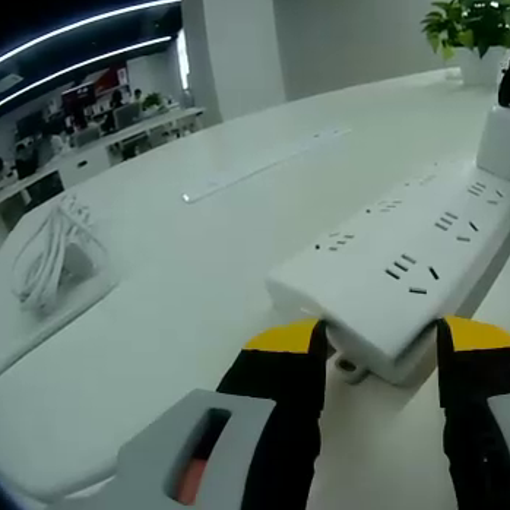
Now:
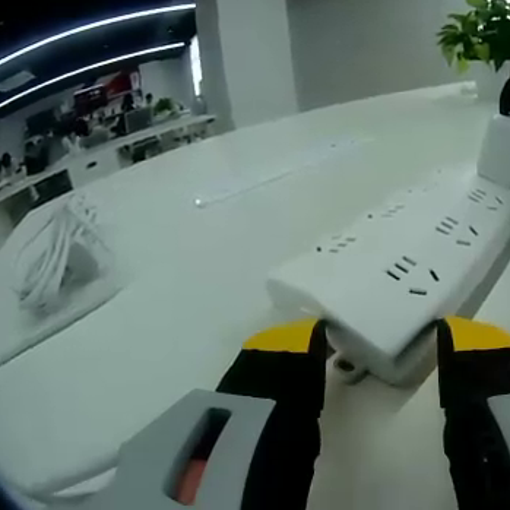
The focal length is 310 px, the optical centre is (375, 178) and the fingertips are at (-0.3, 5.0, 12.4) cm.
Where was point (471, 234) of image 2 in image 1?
[471, 230]
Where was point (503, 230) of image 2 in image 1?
[503, 224]
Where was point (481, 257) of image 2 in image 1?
[481, 254]
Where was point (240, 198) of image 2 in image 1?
[227, 191]
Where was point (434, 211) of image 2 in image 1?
[433, 205]
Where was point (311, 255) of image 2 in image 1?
[310, 253]
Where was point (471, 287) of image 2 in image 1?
[470, 284]
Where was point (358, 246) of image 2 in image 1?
[357, 243]
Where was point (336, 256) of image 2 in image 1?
[335, 254]
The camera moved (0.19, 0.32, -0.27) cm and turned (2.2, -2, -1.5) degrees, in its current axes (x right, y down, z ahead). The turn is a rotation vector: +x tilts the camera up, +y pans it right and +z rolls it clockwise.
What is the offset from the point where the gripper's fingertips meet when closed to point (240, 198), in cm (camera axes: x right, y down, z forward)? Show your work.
In image 1: (227, 191)
Lens distortion: too large to triangulate
Depth ≈ 33.8 cm
Right of the camera ≈ -15.7 cm
Down from the camera ≈ 2.3 cm
Offset = (right, down, depth) - fingertips = (-15.7, 2.3, 33.8) - (-0.3, 5.0, 12.4) = (-15.4, -2.7, 21.4) cm
Between the fingers? no
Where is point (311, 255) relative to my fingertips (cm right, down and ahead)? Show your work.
In image 1: (310, 253)
Lens distortion: small
Without the rotation = (310, 253) rotated by (-2.2, 2, 1.5) degrees = (319, 264)
Parallax in y = 264 - 255 = 9 px, too small to triangulate
Depth ≈ 14.7 cm
Right of the camera = (x - centre x) * depth / focal length = (311 - 375) * 14.7 / 310 = -3.0 cm
Down from the camera = (y - centre y) * depth / focal length = (255 - 178) * 14.7 / 310 = 3.7 cm
Offset = (right, down, depth) - fingertips = (-3.0, 3.7, 14.7) - (-0.3, 5.0, 12.4) = (-2.7, -1.3, 2.3) cm
Between the fingers? no
